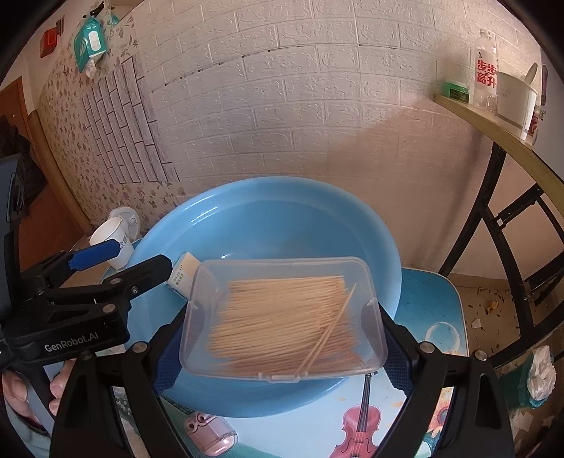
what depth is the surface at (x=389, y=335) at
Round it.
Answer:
The camera is separated from the surface at (x=389, y=335) by 8 cm.
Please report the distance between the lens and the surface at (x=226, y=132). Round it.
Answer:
From where the picture was taken, the surface at (x=226, y=132) is about 61 cm away.
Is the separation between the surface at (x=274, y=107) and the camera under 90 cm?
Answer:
yes
